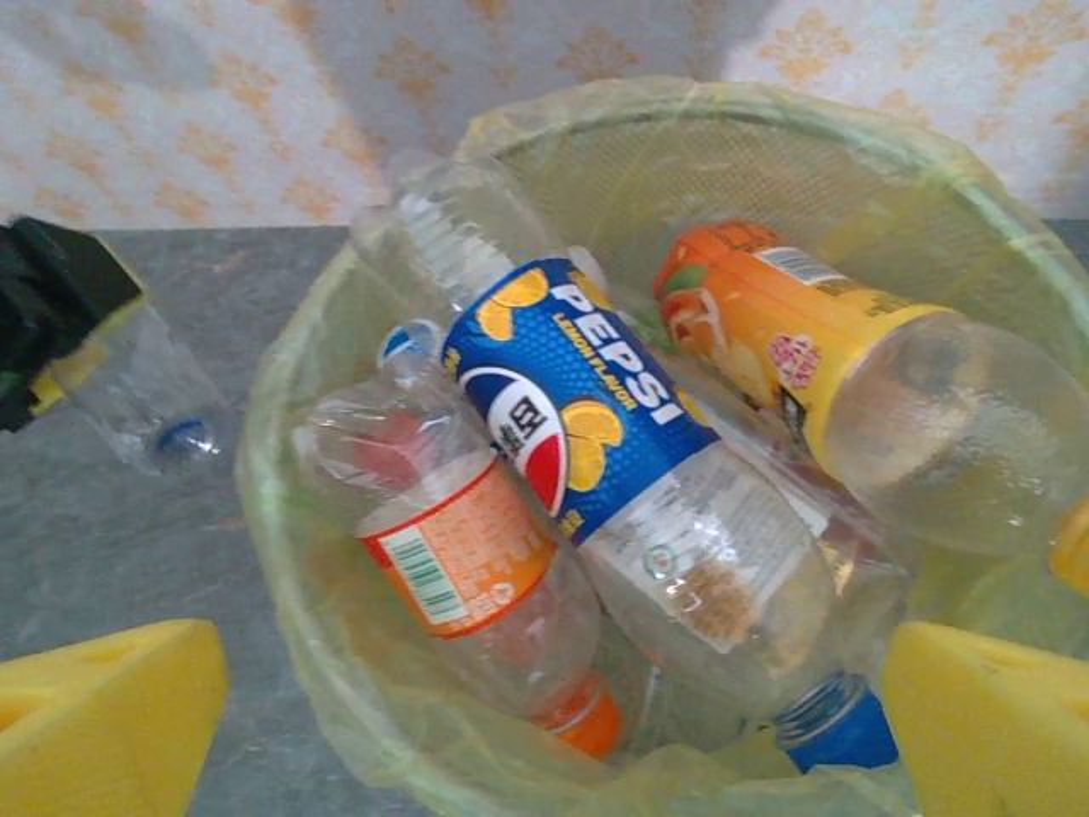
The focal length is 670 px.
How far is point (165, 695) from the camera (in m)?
0.080
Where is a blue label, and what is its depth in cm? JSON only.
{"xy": [572, 399], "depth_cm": 19.1}
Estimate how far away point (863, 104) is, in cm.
48.3
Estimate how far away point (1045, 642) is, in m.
0.168
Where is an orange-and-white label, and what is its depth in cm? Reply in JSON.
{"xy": [467, 560], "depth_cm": 20.3}
